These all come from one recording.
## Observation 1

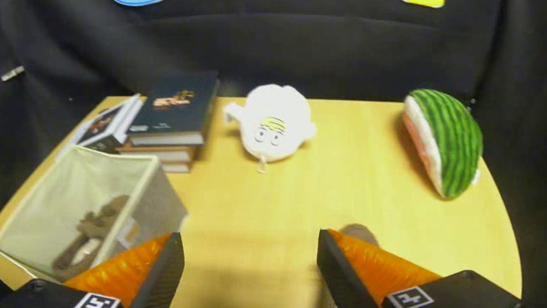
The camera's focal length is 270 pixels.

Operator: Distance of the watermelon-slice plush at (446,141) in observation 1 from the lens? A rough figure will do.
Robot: 44cm
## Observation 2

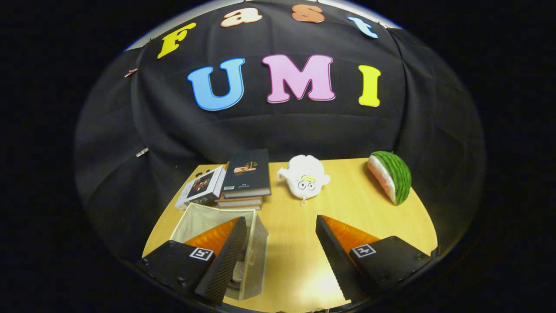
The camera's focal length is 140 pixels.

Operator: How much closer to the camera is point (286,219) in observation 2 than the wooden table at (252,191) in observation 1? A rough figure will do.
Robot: 9cm
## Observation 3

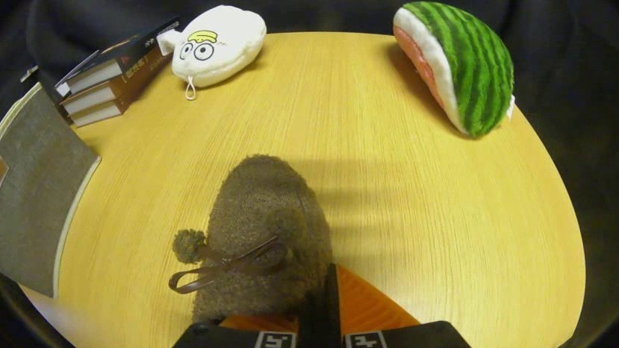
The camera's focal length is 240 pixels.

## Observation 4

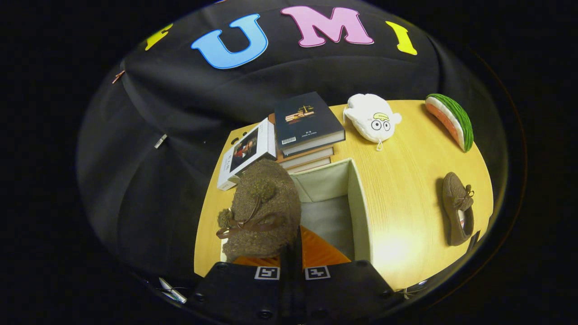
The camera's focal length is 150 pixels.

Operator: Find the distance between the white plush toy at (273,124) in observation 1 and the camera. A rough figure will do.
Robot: 55cm
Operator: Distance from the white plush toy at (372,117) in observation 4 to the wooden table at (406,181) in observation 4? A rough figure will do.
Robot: 22cm
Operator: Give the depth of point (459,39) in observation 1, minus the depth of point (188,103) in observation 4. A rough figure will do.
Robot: 13cm
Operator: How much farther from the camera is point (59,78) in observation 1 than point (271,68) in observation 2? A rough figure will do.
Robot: 30cm
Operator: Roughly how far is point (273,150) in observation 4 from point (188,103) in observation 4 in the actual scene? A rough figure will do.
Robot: 63cm
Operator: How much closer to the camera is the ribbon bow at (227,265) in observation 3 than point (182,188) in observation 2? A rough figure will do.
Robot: 52cm
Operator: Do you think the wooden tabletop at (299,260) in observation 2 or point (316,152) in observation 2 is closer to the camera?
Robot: the wooden tabletop at (299,260) in observation 2
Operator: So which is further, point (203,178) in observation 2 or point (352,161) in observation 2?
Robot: point (352,161) in observation 2
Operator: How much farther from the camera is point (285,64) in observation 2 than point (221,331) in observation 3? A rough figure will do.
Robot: 45cm
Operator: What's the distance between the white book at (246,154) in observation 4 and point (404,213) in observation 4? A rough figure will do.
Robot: 48cm
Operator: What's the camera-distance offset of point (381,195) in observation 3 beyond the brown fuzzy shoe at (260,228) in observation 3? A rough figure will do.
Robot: 9cm
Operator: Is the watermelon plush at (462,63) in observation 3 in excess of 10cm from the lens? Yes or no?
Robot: yes
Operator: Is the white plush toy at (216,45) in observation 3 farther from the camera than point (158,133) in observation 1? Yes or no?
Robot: no
